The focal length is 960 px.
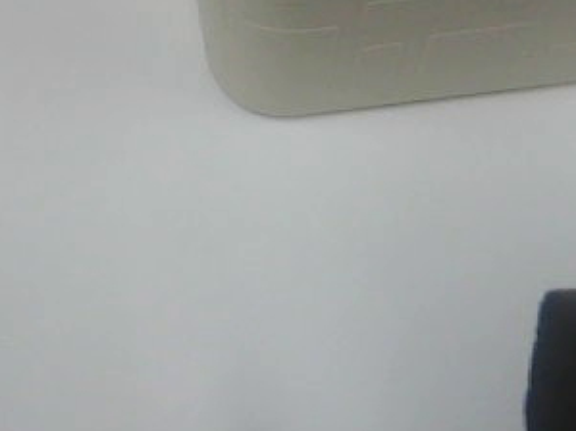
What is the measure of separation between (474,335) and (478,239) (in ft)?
0.127

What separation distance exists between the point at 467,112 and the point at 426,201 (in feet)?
0.154

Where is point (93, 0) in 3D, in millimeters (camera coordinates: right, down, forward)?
(-87, -97, 422)

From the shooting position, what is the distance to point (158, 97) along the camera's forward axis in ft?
1.317

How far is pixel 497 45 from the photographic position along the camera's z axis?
37.4 cm

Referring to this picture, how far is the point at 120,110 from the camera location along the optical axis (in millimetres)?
396

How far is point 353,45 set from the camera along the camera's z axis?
1.163ft

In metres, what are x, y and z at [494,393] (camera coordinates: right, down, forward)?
(0.070, 0.061, 0.356)

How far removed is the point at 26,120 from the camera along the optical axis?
0.390 metres

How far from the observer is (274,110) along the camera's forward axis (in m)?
0.394

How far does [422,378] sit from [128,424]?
0.104m

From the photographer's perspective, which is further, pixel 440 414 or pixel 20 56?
pixel 20 56

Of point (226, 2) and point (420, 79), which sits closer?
point (226, 2)

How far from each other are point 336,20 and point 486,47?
0.067m

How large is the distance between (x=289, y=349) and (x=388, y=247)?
0.185 feet

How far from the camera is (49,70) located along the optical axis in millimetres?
403

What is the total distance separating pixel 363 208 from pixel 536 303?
70 mm

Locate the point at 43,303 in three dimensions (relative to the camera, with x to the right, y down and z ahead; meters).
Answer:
(-0.091, 0.033, 0.355)

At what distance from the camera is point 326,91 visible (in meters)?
0.383

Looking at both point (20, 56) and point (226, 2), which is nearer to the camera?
point (226, 2)

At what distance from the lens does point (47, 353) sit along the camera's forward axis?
13.66 inches
